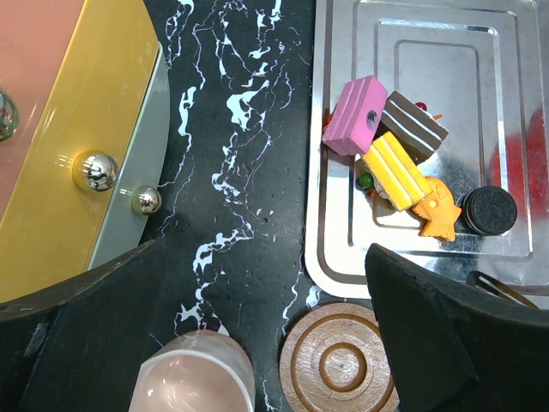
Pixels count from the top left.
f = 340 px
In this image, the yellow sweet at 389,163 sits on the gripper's right.
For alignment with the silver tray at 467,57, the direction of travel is right.
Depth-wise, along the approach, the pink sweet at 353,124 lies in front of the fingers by 15 centimetres.
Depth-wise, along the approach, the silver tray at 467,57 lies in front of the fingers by 26 centimetres.
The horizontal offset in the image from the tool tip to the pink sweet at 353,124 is 7 centimetres right.
